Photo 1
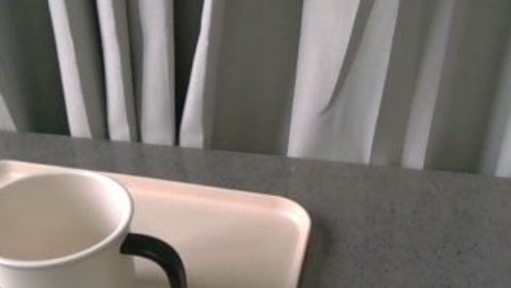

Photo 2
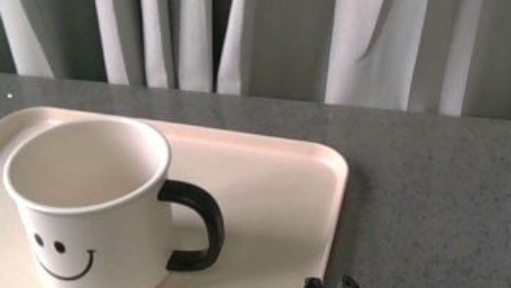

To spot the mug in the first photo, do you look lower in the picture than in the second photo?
yes
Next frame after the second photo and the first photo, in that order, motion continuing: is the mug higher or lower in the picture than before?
lower
